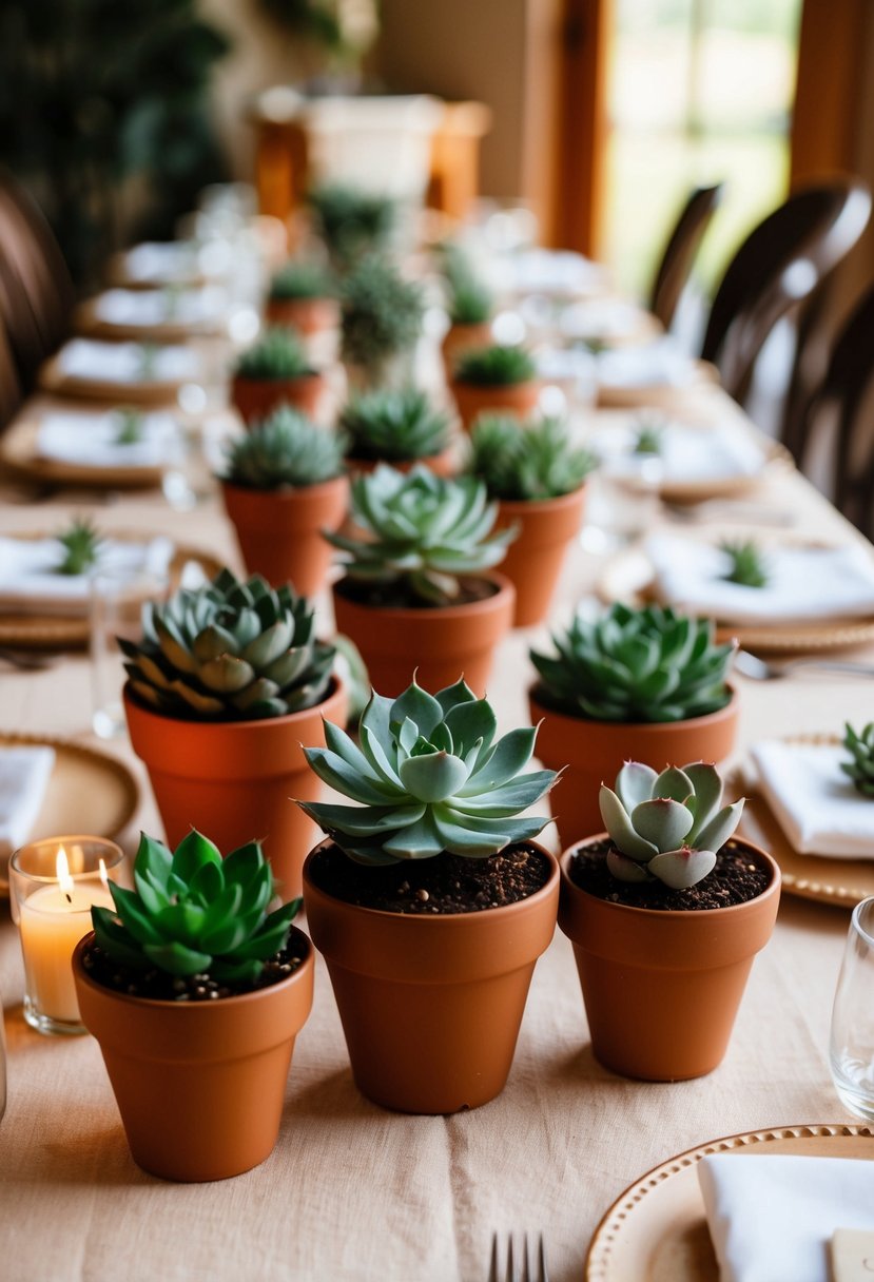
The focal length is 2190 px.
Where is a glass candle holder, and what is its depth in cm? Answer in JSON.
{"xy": [58, 918], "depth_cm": 93.6}
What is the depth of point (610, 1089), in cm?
91.5
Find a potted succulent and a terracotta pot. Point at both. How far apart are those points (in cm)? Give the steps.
Potted succulent: at (428, 896), depth ~ 87.1 cm
Terracotta pot: at (432, 994), depth ~ 86.7 cm
Gap across the image ~ 3.8 cm
Depth gap = 87.1 - 86.7 = 0.4 cm
Total distance = sqrt(gap across the image**2 + depth gap**2) = sqrt(3.8**2 + 0.4**2) = 3.8 cm
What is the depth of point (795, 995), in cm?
98.2
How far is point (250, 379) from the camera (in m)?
1.86
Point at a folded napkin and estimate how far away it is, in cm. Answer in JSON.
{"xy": [125, 362], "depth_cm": 229.0}
